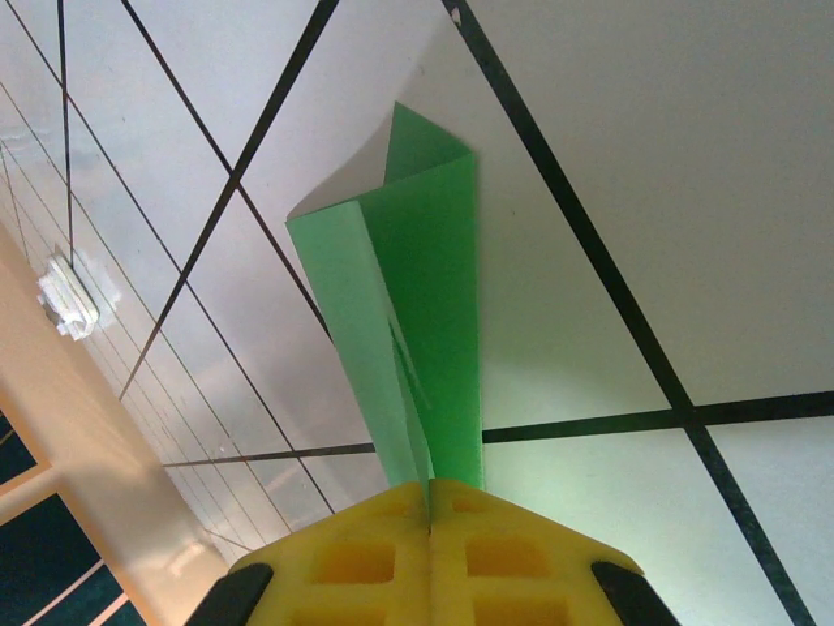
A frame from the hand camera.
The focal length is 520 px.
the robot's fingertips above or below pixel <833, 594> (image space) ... above
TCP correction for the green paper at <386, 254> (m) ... 0.01 to the left; 0.04 up
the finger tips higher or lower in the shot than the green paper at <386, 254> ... lower
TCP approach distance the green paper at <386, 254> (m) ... 0.03
